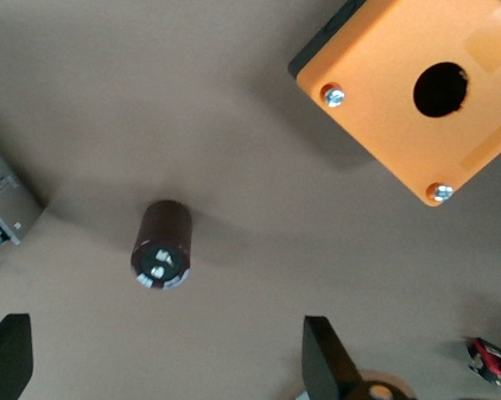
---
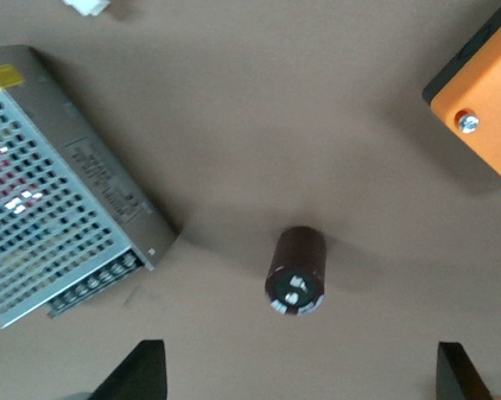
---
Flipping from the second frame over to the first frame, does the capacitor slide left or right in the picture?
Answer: left
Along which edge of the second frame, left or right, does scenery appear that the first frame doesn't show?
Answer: left
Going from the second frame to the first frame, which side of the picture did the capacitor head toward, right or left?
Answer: left
